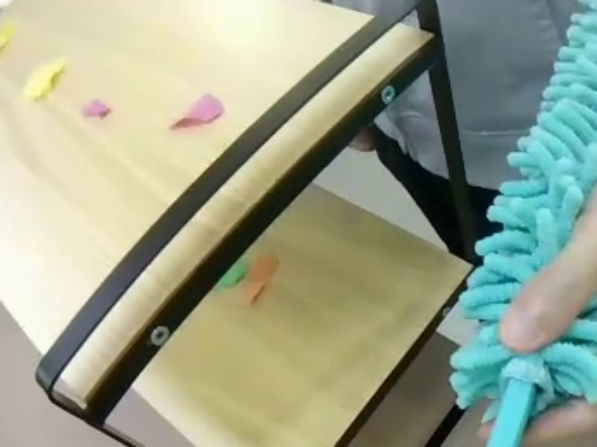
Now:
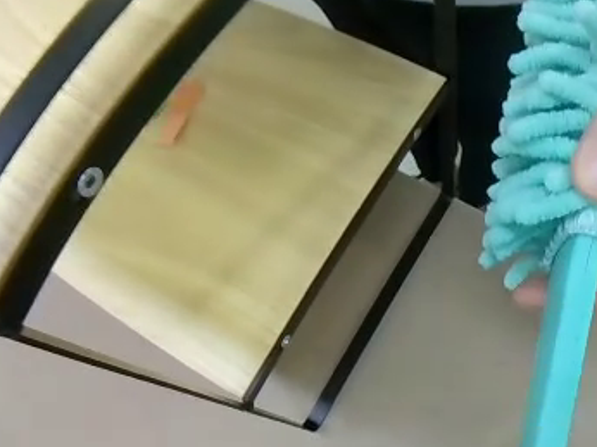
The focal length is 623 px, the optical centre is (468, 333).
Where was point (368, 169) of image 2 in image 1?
[401, 340]
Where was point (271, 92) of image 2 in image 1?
[330, 269]
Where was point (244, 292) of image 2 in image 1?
[292, 432]
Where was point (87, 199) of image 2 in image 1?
[157, 346]
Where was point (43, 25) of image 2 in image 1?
[137, 220]
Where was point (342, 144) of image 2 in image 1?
[382, 317]
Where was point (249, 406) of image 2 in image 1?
out of view
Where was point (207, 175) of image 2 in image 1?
[273, 333]
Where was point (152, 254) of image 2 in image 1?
[223, 393]
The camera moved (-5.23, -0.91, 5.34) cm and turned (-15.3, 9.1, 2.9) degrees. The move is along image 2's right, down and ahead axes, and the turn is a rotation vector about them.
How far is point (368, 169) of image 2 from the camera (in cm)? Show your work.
In image 1: (401, 340)
Lens distortion: small
With the camera's turn undone = (401, 340) rotated by (15.3, -9.1, -2.9) degrees = (290, 174)
Disparity in x = 290 − 368 = -78 px
Pixels from centre = 290 − 468 = -178 px
Depth = (focal length × move right − pixels from centre × move ahead) / disparity = (623 × (-5.23) − (-178) × 5.34) / (-78) = (-3258.29 − (-950.52)) / (-78) = -2307.77 / (-78) = 29.6 cm
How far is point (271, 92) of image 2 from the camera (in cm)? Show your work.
In image 1: (330, 269)
Lens distortion: too large to triangulate
Estimated depth ≈ 31.5 cm
